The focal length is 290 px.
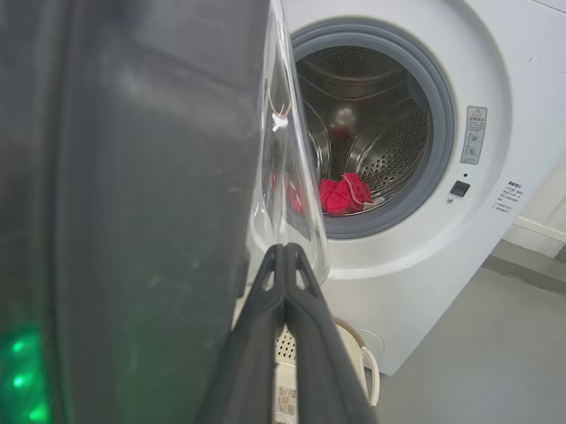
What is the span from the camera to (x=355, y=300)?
560mm

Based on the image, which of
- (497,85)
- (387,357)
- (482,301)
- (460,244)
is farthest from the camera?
(482,301)

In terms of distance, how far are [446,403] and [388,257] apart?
1.297 feet

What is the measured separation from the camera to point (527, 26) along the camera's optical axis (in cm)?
32.7

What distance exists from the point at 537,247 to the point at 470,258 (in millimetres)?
1125

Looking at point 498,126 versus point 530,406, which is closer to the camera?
point 498,126

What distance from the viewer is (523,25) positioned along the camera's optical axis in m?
0.327

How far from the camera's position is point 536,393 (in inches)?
27.69

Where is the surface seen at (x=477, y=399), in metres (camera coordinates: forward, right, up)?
(0.654, 0.449, -0.434)

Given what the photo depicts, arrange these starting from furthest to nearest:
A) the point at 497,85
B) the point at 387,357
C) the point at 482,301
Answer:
the point at 482,301
the point at 387,357
the point at 497,85

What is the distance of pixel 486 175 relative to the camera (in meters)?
0.423

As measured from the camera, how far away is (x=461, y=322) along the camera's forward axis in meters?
0.870

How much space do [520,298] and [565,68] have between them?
101.8cm

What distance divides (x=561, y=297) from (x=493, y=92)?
1.231m

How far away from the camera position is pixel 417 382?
65.9 centimetres

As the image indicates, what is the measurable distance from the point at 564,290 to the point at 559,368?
0.503 metres

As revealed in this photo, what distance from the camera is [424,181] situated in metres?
0.449

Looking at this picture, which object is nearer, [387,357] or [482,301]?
[387,357]

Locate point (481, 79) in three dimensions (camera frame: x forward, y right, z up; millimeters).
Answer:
(370, 262, 175)

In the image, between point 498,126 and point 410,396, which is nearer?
point 498,126

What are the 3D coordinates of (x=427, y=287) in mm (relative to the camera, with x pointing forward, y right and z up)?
(512, 254, -134)

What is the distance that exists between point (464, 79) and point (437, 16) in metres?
0.089

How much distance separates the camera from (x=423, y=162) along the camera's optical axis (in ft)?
1.480
